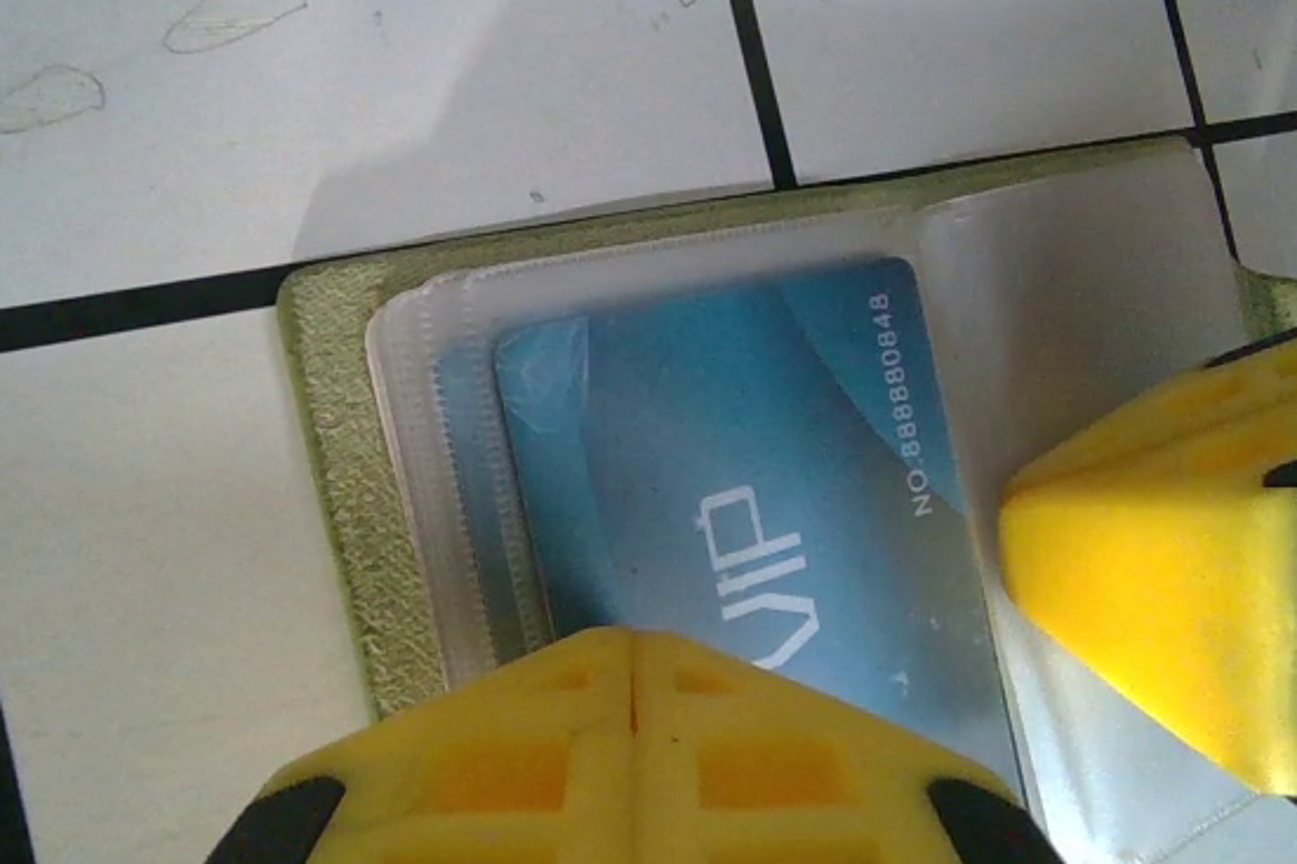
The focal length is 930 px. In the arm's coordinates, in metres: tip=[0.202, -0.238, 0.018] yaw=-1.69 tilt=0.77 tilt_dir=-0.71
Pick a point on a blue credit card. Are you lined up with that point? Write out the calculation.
Blue credit card: at (735, 467)
Going straight down, the gripper lands at: (569, 661)
Offset right in the image ≈ 0.014 m
Offset up in the image ≈ 0.022 m
Image right, in the arm's axes = (cos(yaw), sin(yaw)) = (cos(-1.69), sin(-1.69)) = (-0.119, -0.993)
Image up, in the arm's axes = (-sin(yaw), cos(yaw)) = (0.993, -0.119)
Move = offset right × image right + offset up × image up = 0.014 × (-0.119, -0.993) + 0.022 × (0.993, -0.119) = (0.020, -0.017) m
Goal = tip + move = (0.202, -0.238) + (0.020, -0.017) = (0.222, -0.255) m
Distance to move = √(0.020² + (-0.017)²) = 0.026 m
Lined up (within 0.02 m)? 0.026 ≥ 0.02, so no
